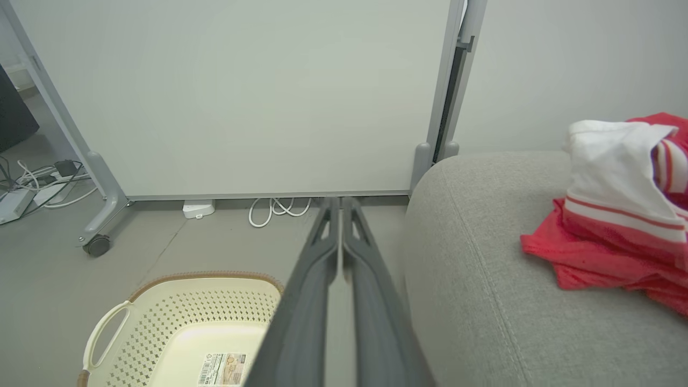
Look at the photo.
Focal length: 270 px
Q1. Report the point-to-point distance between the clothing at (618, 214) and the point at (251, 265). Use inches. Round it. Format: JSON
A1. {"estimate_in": 28}

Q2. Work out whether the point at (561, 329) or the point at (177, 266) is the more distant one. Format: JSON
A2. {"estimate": "point at (177, 266)"}

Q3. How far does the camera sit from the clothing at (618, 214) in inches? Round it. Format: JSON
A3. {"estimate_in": 8}

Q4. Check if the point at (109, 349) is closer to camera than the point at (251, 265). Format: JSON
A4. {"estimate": true}

